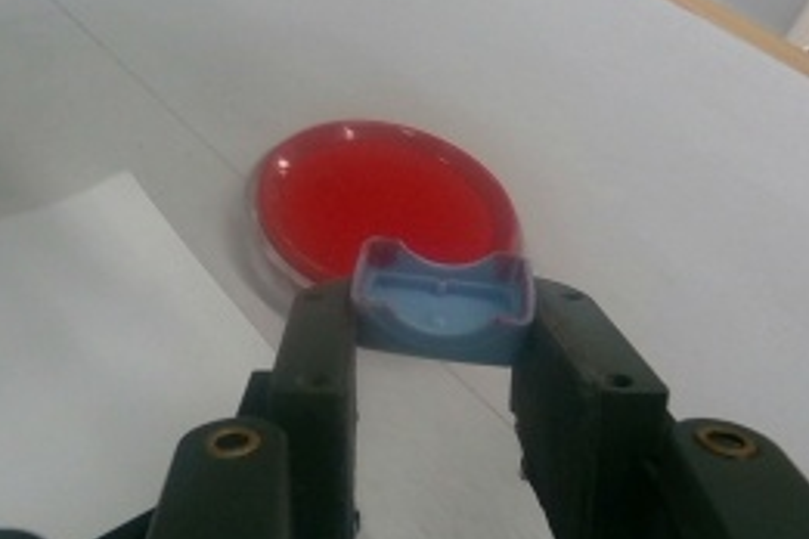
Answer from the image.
the shallow blue cap distance from lens	9 cm.
measured depth of the red dish	19 cm.
length estimate for the shallow blue cap	2 cm.
